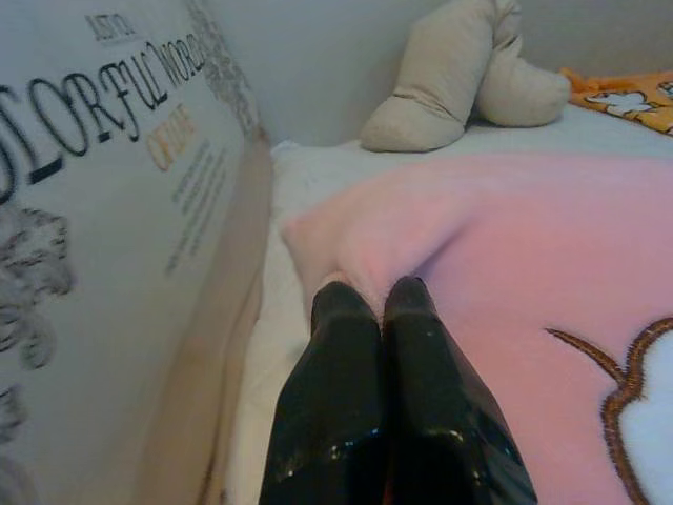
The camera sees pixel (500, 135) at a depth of 98 cm.
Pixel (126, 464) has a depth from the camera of 29 cm.
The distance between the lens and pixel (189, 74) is 66 cm.
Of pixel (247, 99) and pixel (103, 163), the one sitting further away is pixel (247, 99).
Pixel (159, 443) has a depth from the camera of 33 cm.
